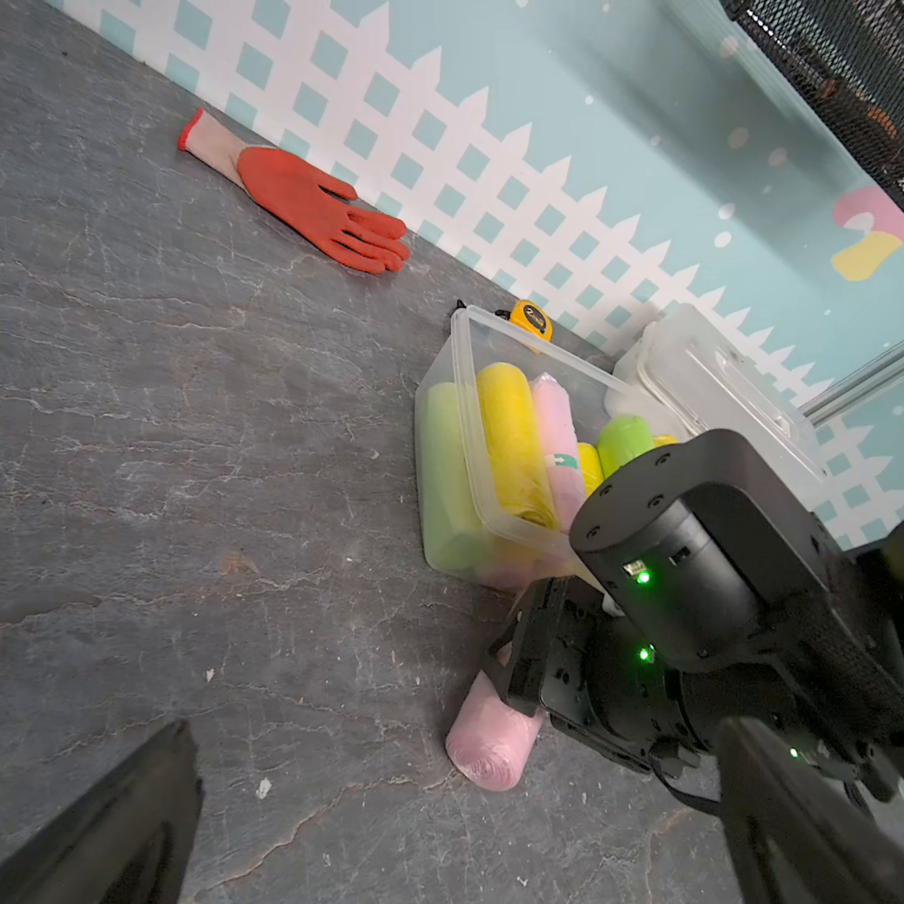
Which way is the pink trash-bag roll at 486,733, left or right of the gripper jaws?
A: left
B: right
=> B
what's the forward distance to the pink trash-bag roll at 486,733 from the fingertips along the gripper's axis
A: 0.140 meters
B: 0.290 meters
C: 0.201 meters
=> A
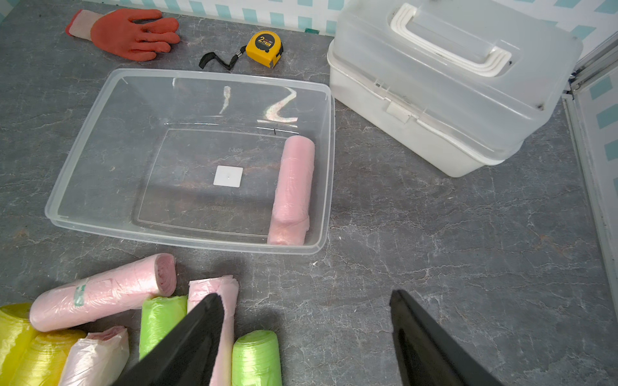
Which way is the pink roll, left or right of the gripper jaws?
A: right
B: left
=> B
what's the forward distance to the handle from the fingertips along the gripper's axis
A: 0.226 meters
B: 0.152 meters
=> A
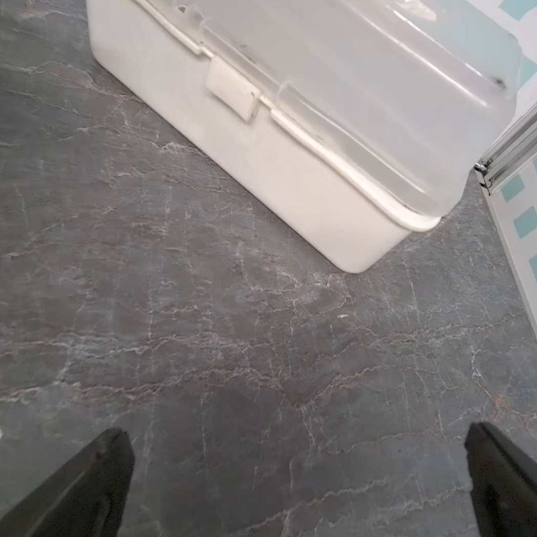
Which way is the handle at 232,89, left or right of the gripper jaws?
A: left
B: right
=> A
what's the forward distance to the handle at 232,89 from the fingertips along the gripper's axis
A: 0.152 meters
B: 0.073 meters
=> A
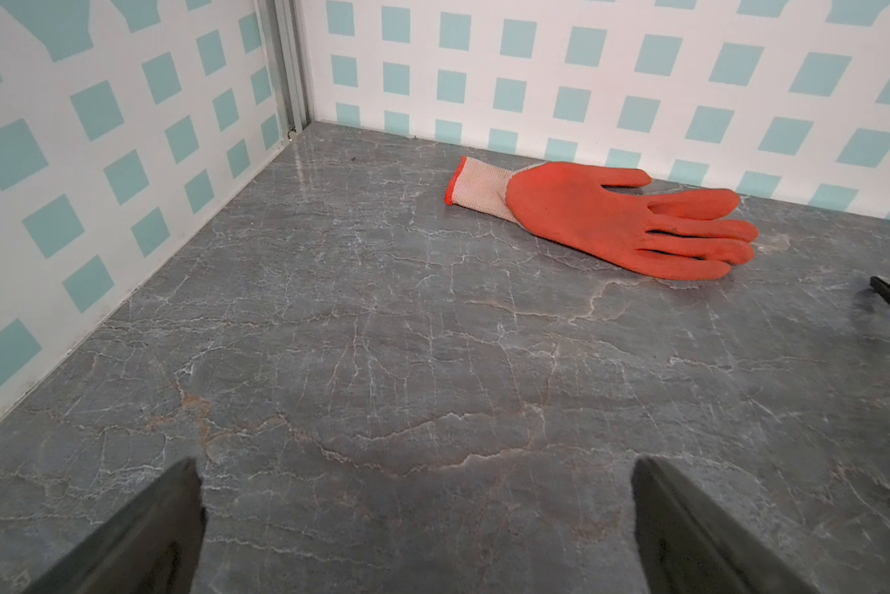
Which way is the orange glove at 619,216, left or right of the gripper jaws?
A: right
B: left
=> A
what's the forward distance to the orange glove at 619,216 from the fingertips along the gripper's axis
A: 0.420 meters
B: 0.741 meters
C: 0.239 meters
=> C
